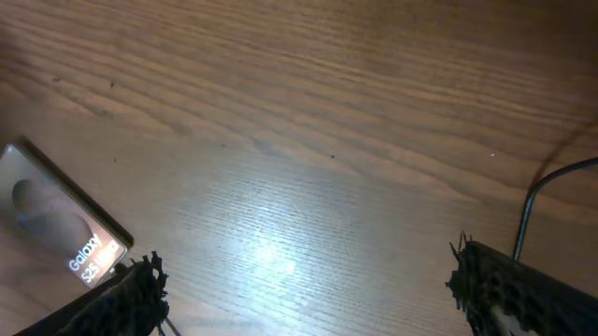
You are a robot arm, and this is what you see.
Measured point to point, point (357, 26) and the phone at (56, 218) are 367 millimetres apart.
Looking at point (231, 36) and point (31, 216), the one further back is point (31, 216).
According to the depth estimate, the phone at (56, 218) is 329 millimetres from the camera.
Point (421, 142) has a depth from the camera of 265 millimetres.
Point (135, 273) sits 86 millimetres from the camera.
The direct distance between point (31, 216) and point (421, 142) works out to 416 millimetres.
